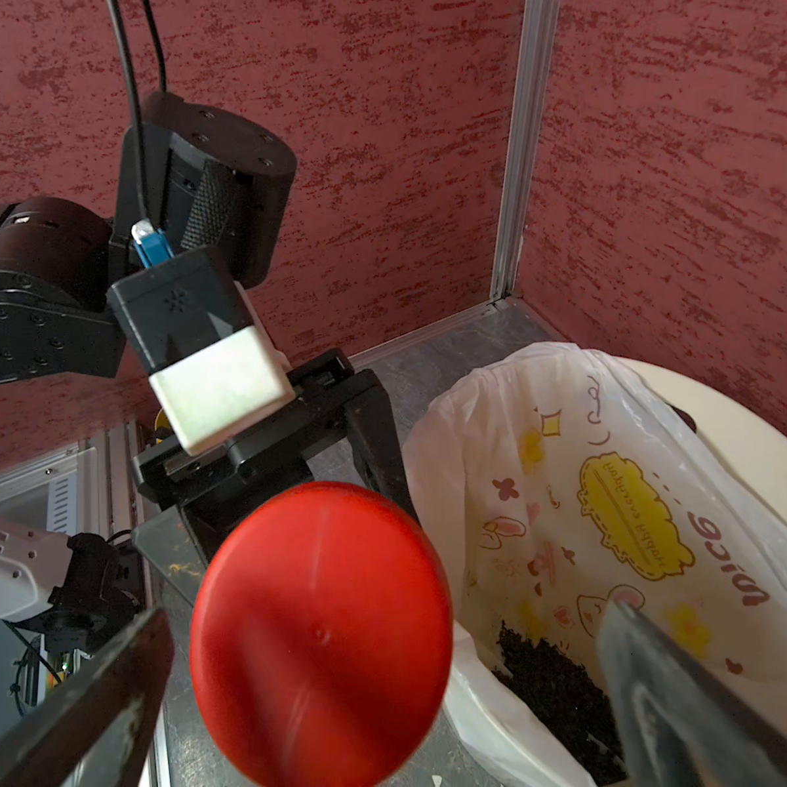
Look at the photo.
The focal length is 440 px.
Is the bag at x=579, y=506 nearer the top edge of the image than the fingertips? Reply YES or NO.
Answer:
YES.
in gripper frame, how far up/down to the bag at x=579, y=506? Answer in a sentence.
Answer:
The up/down move of the end effector in its own frame that lines it up with the bag at x=579, y=506 is 16.9 cm down.
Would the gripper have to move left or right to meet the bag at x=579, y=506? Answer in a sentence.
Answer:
The side of the gripper that the bag at x=579, y=506 is on is the right.
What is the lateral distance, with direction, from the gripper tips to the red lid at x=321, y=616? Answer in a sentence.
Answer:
For the fingers to line up with the red lid at x=321, y=616, the hand should shift 1.5 cm to the left.
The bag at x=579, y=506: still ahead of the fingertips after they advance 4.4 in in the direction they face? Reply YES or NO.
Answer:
YES
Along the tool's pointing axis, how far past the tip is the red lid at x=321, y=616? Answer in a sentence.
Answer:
The axial distance from the jaws to the red lid at x=321, y=616 is 0.9 cm.
